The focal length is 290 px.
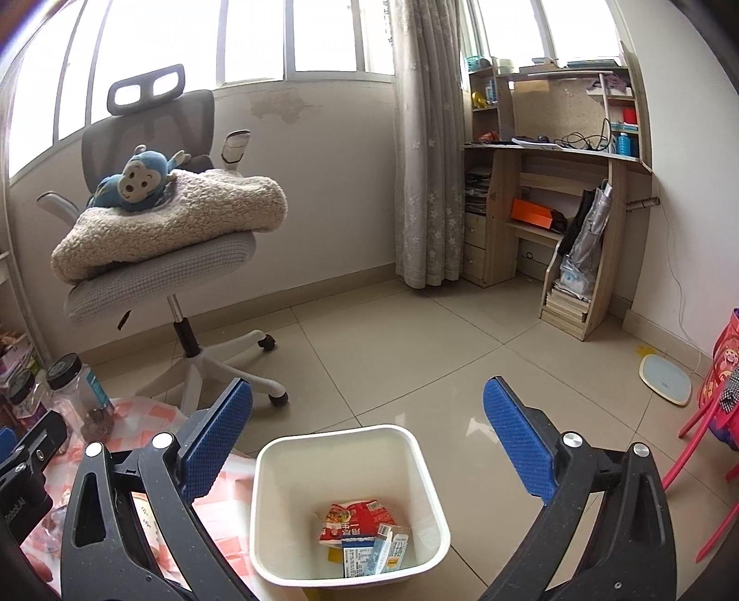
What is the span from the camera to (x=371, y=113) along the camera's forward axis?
1.17m

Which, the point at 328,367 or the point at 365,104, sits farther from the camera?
the point at 365,104

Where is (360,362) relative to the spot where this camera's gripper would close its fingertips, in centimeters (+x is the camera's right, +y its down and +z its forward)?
(-3.2, 16.4, 81.1)

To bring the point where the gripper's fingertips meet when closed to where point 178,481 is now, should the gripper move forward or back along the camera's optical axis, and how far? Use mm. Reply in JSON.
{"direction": "back", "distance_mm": 75}

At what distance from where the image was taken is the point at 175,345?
108.0 centimetres

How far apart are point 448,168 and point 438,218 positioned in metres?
0.24

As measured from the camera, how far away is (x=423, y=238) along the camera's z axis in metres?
1.22

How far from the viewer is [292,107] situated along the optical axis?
39.57 inches

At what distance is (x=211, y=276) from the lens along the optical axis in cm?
49.2

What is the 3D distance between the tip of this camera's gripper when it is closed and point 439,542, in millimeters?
258

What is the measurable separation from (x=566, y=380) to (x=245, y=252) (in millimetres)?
979

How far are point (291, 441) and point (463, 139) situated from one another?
1.32 m

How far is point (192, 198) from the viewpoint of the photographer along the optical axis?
1.432ft

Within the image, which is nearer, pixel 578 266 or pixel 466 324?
pixel 578 266

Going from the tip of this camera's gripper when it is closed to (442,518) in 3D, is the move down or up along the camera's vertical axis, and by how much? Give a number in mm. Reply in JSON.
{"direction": "down", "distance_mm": 206}

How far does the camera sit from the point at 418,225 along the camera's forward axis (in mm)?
1185

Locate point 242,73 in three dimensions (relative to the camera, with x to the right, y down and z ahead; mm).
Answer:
(-571, -1025, 873)

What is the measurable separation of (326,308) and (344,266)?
0.24 m

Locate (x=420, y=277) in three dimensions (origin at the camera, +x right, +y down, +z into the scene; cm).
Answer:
(23.4, -11.6, 130.1)

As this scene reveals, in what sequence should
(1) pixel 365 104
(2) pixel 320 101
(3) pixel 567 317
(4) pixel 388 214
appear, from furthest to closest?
(4) pixel 388 214
(1) pixel 365 104
(2) pixel 320 101
(3) pixel 567 317

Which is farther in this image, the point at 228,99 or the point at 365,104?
the point at 365,104

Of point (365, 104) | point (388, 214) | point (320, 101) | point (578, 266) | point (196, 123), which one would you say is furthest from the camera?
point (388, 214)

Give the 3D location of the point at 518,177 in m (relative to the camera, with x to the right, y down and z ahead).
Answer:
(0.763, -0.638, 1.219)

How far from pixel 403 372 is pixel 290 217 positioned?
830mm

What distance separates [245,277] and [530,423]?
1305mm

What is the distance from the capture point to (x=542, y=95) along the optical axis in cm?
98.8

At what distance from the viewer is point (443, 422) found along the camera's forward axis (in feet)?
2.25
